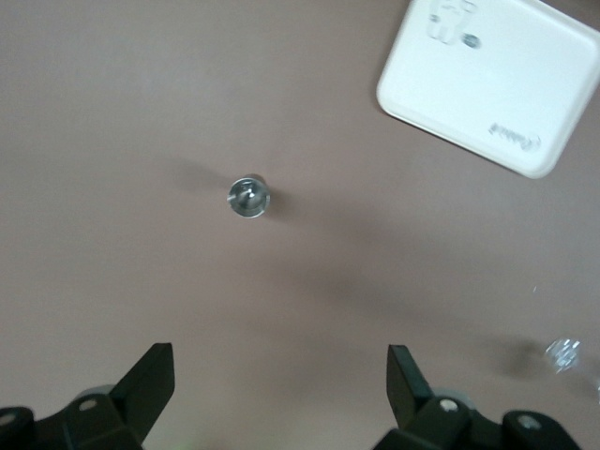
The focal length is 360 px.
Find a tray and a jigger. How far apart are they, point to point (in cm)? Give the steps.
Tray: at (487, 84), depth ≈ 53.8 cm
Jigger: at (247, 196), depth ≈ 44.0 cm
Gap across the image ≈ 38.4 cm
Depth gap = 53.8 − 44.0 = 9.8 cm
Total distance = √(gap across the image² + depth gap²) = √(38.4² + 9.8²) = 39.6 cm
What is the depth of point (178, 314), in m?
0.576
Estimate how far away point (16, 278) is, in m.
0.539
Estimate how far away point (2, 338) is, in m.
0.557
